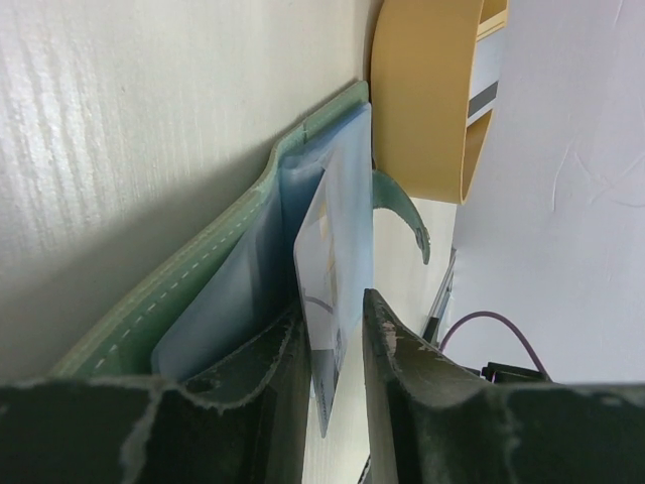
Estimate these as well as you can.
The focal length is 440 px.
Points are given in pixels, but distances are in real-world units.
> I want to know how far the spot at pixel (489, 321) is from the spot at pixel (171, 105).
29.2 inches
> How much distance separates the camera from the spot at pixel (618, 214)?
23.5 inches
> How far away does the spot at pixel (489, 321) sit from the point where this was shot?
29.0 inches
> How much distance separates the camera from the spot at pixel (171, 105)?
3.4 inches
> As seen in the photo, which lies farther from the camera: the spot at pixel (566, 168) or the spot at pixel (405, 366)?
The spot at pixel (566, 168)
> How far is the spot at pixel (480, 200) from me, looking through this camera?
26.6 inches
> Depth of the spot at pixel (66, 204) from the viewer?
2.7 inches
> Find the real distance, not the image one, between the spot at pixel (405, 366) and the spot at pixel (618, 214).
25.9 inches
